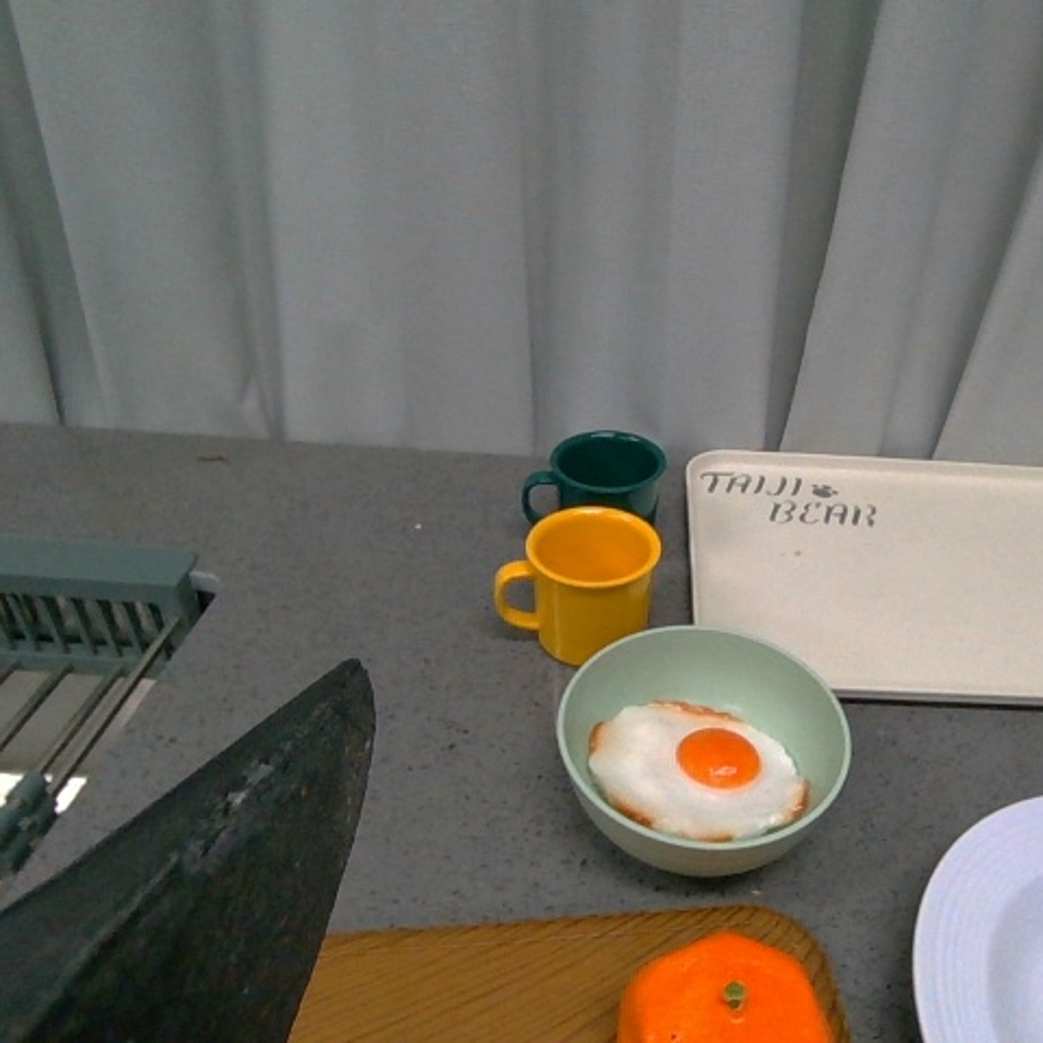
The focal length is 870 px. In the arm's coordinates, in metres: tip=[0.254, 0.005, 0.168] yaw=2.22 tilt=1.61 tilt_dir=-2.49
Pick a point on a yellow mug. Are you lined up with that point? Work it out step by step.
Yellow mug: at (589, 563)
Going straight down, the gripper lands: below the image
Offset right in the image ≈ -0.037 m
Offset up in the image ≈ 0.378 m
Image right, in the arm's axes = (cos(yaw), sin(yaw)) = (cos(2.22), sin(2.22)) = (-0.605, 0.797)
Image up, in the arm's axes = (-sin(yaw), cos(yaw)) = (-0.797, -0.605)
Move = offset right × image right + offset up × image up = -0.037 × (-0.605, 0.797) + 0.378 × (-0.797, -0.605) = (-0.279, -0.258) m
Target = tip + move = (0.254, 0.005) + (-0.279, -0.258) = (-0.025, -0.253) m
Length of the move = √((-0.279)² + (-0.258)²) = 0.380 m
Lined up (within 0.02 m)? 0.380 ≥ 0.02, so no
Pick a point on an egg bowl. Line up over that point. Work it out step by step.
Egg bowl: at (729, 672)
Going straight down, the gripper lands: below the image
Offset right in the image ≈ 0.041 m
Offset up in the image ≈ 0.290 m
Image right, in the arm's axes = (cos(yaw), sin(yaw)) = (cos(2.22), sin(2.22)) = (-0.605, 0.797)
Image up, in the arm's axes = (-sin(yaw), cos(yaw)) = (-0.797, -0.605)
Move = offset right × image right + offset up × image up = 0.041 × (-0.605, 0.797) + 0.290 × (-0.797, -0.605) = (-0.256, -0.143) m
Target = tip + move = (0.254, 0.005) + (-0.256, -0.143) = (-0.002, -0.138) m
Length of the move = √((-0.256)² + (-0.143)²) = 0.293 m
Lined up before moving (within 0.02 m)? 0.293 ≥ 0.02, so no
